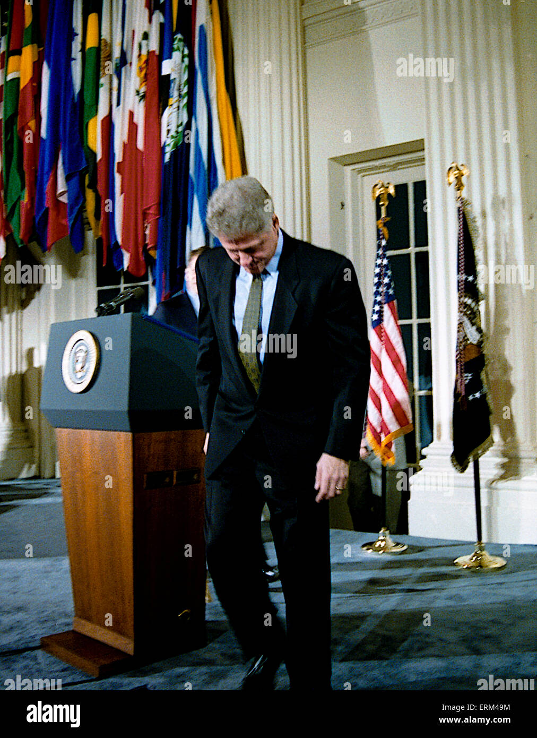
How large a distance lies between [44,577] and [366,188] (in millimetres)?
3609

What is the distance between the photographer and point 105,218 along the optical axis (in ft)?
18.8

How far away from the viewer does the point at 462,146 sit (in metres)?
4.09

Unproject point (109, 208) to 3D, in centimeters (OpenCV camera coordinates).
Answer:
(-142, -142, 565)

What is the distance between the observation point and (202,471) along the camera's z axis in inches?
86.7

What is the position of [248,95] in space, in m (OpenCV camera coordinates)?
(-0.16, -2.19, 5.09)

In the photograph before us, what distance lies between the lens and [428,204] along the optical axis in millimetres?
4188

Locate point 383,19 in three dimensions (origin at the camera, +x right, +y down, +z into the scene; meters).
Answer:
(0.85, -2.60, 4.73)

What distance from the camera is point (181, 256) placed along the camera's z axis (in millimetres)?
5082

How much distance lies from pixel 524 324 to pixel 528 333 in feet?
0.22

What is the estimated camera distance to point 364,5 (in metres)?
4.80

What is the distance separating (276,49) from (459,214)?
7.73 ft

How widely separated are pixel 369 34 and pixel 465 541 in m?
3.71

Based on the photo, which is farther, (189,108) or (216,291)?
(189,108)

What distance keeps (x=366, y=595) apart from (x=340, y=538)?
4.01ft

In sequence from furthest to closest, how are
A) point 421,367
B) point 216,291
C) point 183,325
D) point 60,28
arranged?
point 60,28 → point 421,367 → point 183,325 → point 216,291

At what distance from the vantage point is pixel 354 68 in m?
4.84

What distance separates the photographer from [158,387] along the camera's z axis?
6.59ft

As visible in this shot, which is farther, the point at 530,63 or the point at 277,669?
the point at 530,63

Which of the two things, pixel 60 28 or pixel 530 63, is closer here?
pixel 530 63

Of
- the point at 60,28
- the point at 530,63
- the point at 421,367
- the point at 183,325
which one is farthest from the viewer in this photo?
the point at 60,28

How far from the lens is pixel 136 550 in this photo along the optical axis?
1966 mm

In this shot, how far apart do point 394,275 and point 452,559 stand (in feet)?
7.69
